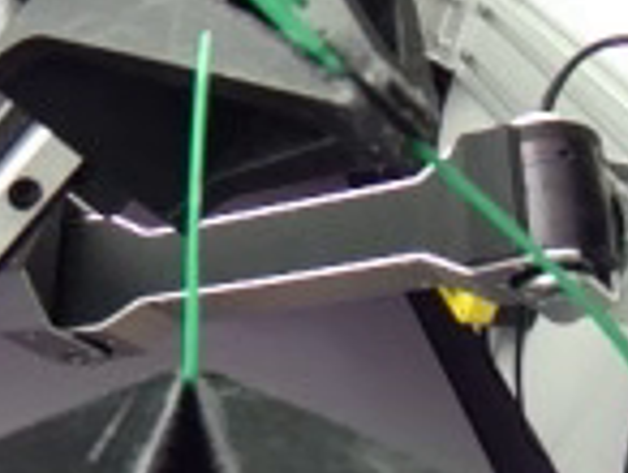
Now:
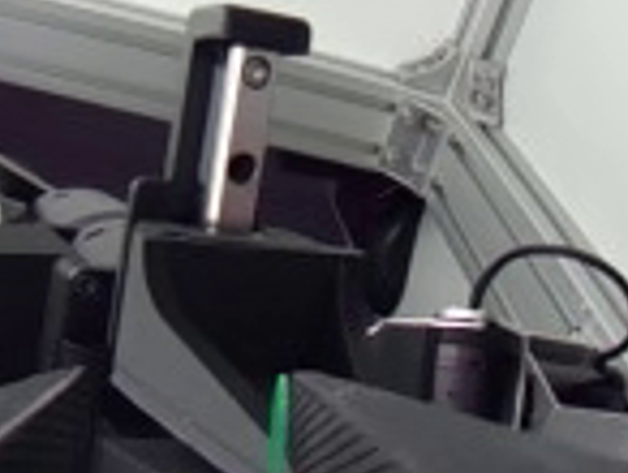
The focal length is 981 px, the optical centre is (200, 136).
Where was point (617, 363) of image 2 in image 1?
out of view
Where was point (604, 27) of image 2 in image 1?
out of view
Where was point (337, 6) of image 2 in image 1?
out of view
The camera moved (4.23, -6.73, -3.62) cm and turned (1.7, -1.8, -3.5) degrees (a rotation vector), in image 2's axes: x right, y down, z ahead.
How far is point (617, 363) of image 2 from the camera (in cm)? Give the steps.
Same point in image 1: out of view, so can't triangulate
Depth ≈ 47.9 cm
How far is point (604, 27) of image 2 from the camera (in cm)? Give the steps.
Same point in image 1: out of view, so can't triangulate
Depth ≈ 63.9 cm
